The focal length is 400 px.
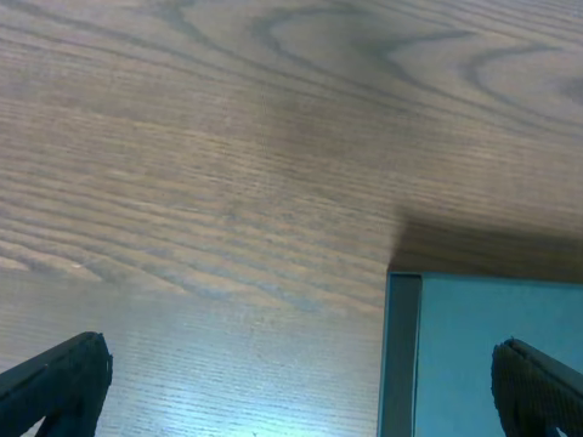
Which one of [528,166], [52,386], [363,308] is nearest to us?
[52,386]

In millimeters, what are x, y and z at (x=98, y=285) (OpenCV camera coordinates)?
(-159, 56, 330)

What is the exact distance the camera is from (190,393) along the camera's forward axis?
0.322 metres

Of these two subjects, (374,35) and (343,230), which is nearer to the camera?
(343,230)

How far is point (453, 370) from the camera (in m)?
0.254

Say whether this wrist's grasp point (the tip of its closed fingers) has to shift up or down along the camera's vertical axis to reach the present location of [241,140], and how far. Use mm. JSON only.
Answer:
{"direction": "up", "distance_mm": 103}

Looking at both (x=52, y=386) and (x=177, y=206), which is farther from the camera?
(x=177, y=206)

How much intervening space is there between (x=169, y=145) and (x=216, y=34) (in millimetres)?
113

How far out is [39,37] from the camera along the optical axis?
1.167 feet

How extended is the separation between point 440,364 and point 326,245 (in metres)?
0.133

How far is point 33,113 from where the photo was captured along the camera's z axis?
13.64 inches

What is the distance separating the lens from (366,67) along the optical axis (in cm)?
36.6

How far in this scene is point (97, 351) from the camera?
0.093m

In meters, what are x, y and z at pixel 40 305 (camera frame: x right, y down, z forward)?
(-0.205, 0.071, 0.326)

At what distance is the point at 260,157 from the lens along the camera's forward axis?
0.351 metres

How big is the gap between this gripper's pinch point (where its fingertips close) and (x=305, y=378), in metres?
0.253

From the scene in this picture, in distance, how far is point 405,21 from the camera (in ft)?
1.228

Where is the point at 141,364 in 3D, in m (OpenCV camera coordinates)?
(-0.122, 0.119, 0.323)

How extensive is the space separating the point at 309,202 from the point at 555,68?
279 millimetres

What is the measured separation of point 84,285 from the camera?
330mm

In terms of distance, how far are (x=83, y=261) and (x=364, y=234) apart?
239 millimetres

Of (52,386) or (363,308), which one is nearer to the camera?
(52,386)

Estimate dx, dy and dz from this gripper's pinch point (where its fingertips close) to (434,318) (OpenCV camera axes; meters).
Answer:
(0.092, 0.032, 0.162)

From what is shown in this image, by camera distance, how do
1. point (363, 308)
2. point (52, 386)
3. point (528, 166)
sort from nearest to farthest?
point (52, 386), point (363, 308), point (528, 166)

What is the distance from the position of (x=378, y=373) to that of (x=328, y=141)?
0.206 meters

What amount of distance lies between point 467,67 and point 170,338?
1.196ft

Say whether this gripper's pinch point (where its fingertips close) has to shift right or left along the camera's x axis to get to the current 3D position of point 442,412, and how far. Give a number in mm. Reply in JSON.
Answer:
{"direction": "right", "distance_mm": 96}
